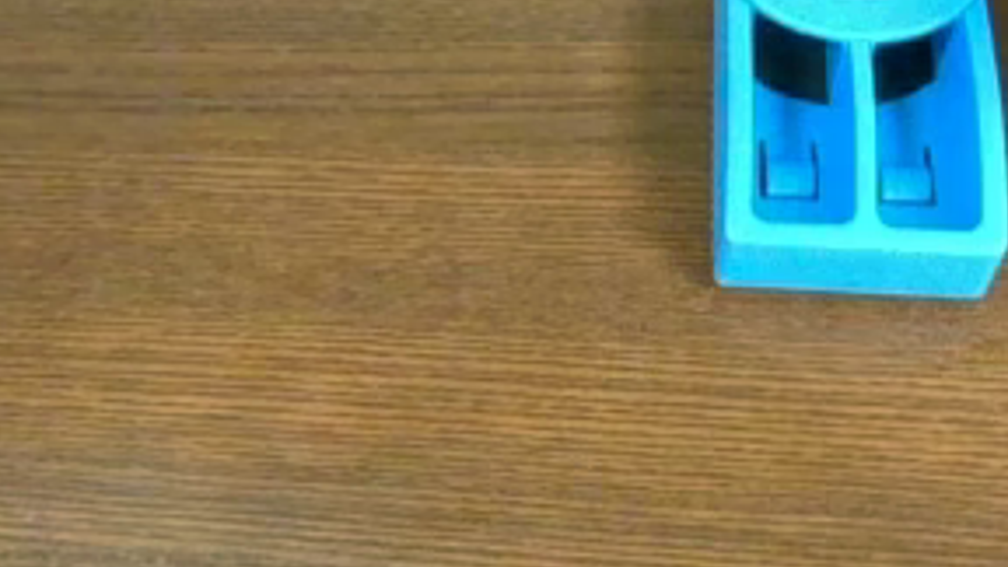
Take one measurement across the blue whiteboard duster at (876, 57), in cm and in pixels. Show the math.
Actual size ≈ 5.5 cm
Edge pixels: (719, 57), (995, 57)
Apparent size = 995 − 719 = 276 px
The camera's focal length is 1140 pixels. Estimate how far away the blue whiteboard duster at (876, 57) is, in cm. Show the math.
Depth = focal length × actual size / apparent size = 1140 × 5.5 / 276 = 22.7 cm
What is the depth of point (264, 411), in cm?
22.1
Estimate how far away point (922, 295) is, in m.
0.225
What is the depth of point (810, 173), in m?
0.221
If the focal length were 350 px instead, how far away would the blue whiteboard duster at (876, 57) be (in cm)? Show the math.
Depth = focal length × actual size / apparent size = 350 × 5.5 / 276 = 7.0 cm
